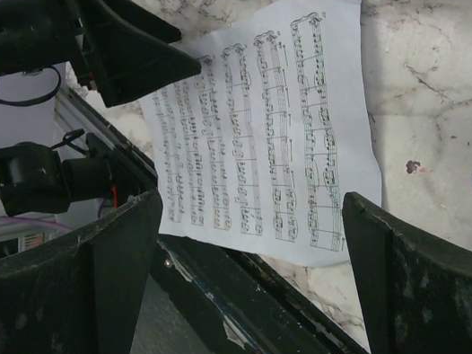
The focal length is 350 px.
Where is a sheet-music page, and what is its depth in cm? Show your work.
Position in the image: (262, 137)
Edge pixels: (248, 18), (274, 257)
Apparent size = √((274 − 248)² + (257 − 18)²) = 240 px
Real size ≈ 21.2 cm
Distance = focal length × real size / apparent size = 350 × 21.2 / 240 = 30.9 cm
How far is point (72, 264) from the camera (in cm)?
8.1
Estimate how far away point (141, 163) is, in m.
0.481
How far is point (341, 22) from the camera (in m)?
0.243
